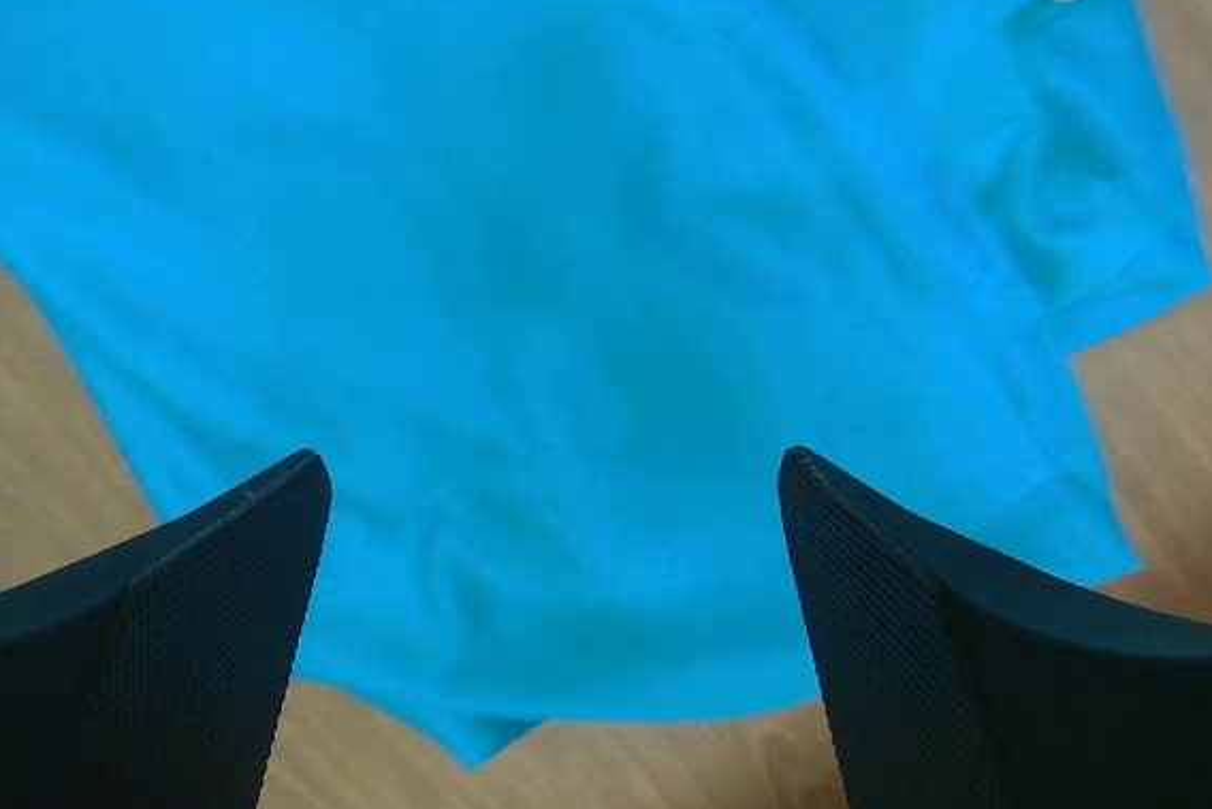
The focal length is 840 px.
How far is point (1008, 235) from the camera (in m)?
0.22
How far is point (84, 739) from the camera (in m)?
0.08
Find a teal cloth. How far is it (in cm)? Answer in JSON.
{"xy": [549, 182], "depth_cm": 23.7}
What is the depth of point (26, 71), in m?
0.24
